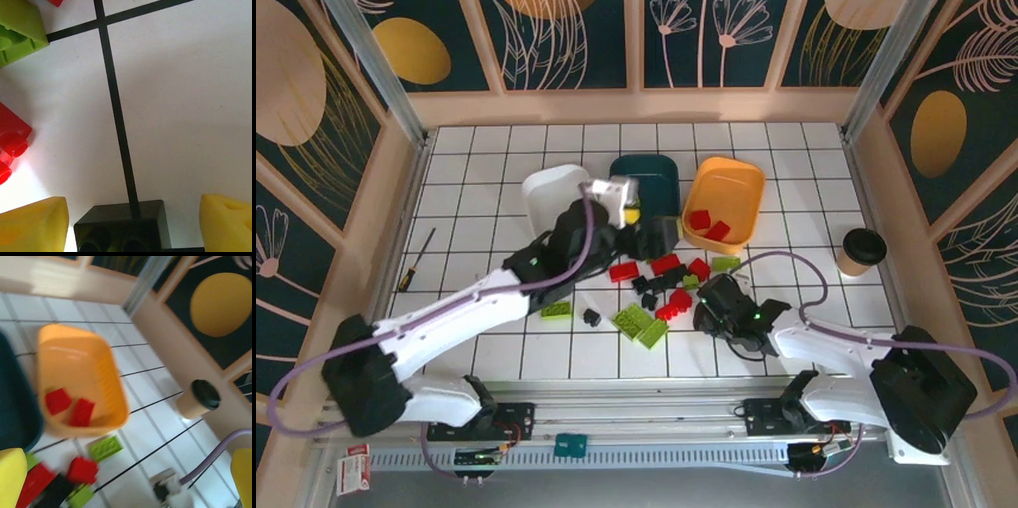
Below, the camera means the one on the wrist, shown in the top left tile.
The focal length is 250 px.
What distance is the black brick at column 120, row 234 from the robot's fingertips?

10 mm.

